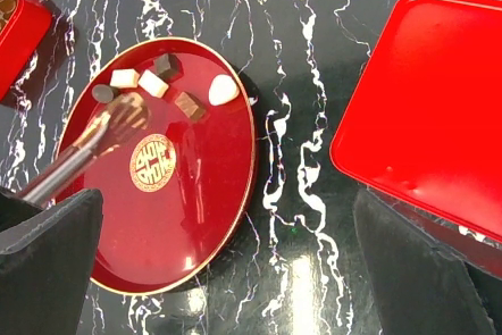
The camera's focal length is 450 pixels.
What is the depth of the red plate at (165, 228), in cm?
53.1
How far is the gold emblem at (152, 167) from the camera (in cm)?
55.3
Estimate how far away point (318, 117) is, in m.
0.44
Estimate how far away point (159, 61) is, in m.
0.55
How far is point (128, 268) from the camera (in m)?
0.52
